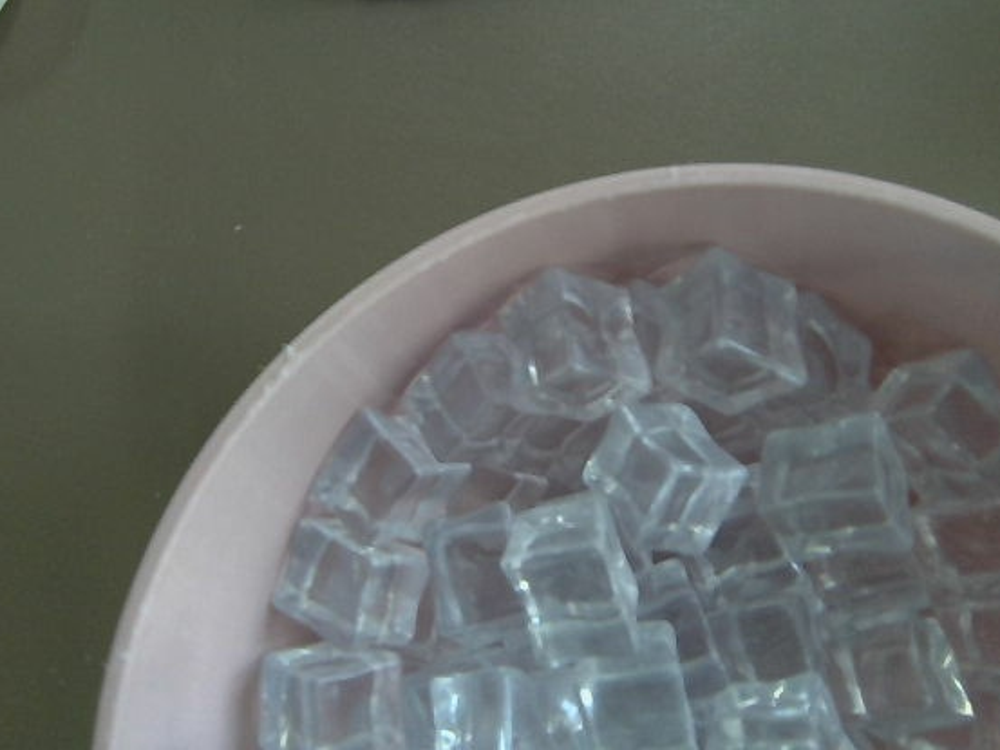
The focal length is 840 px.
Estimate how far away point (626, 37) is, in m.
0.239
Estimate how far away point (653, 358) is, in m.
0.166
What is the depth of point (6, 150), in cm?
24.0
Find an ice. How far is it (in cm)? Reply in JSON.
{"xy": [351, 588], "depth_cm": 17.5}
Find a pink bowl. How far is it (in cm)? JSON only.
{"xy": [933, 275], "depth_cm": 14.5}
